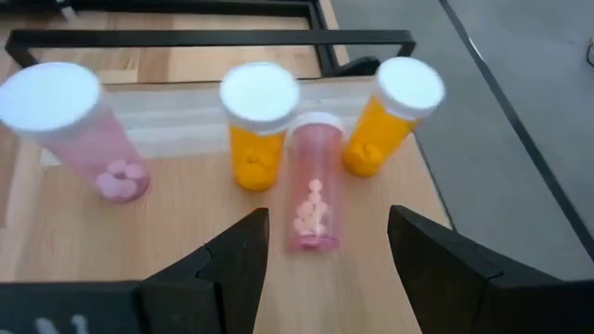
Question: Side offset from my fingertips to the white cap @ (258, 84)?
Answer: Left 2.4 centimetres.

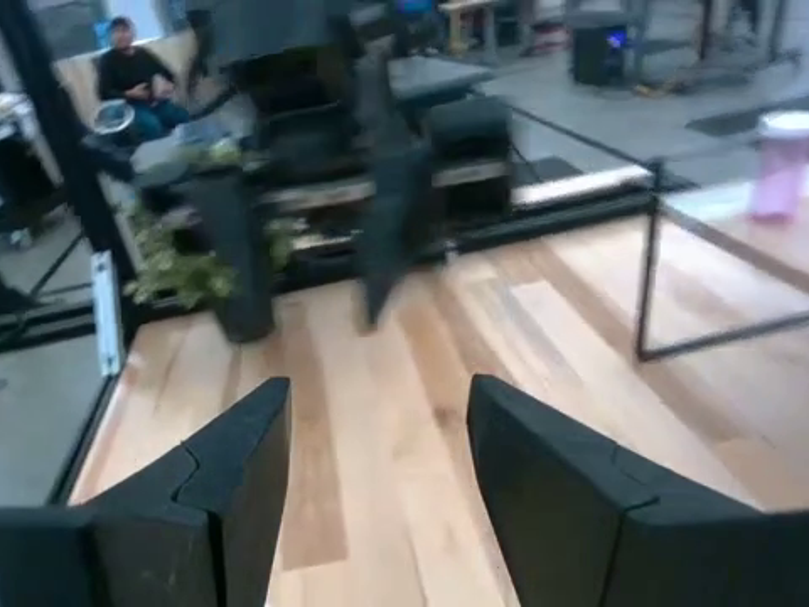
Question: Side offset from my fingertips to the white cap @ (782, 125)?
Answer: Right 26.4 centimetres.

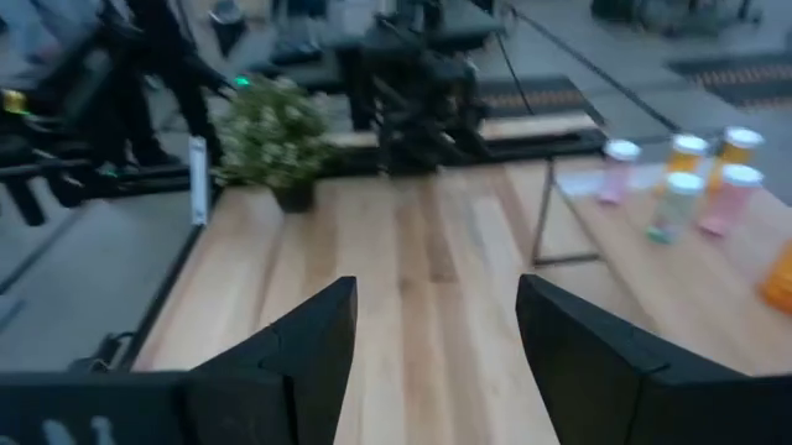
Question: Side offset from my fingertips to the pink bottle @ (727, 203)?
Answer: Right 27.8 centimetres.

